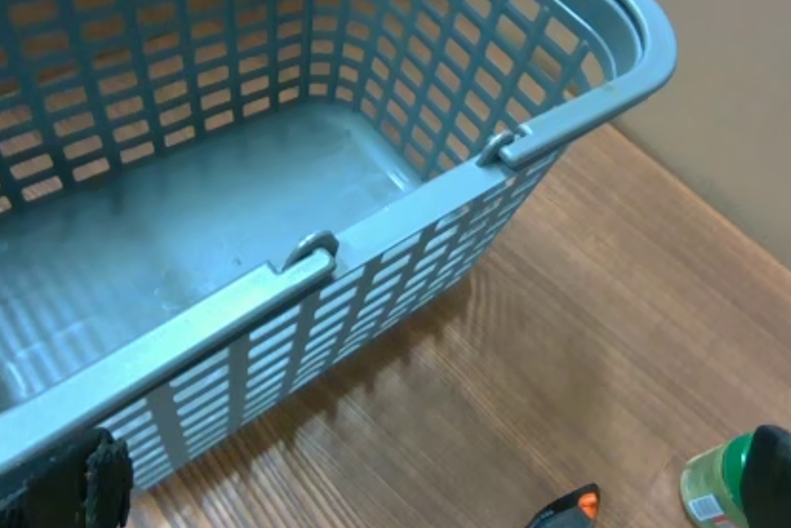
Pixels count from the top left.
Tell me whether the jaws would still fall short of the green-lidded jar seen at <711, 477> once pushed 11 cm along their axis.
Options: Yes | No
Yes
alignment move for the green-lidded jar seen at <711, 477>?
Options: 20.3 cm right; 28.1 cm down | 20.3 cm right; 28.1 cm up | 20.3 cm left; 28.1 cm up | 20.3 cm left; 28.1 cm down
20.3 cm right; 28.1 cm down
